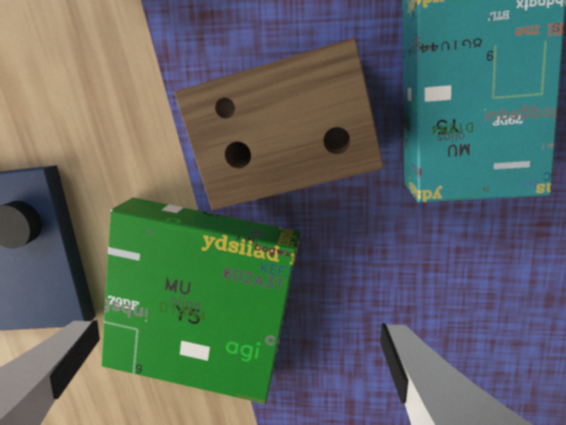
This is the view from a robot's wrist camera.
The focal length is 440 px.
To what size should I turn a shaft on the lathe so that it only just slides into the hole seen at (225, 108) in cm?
About 0.7 centimetres
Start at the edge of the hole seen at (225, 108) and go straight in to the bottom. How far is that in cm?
About 0.5 centimetres
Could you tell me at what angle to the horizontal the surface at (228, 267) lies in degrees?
About 0 degrees
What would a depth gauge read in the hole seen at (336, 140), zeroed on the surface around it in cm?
About 1.2 centimetres
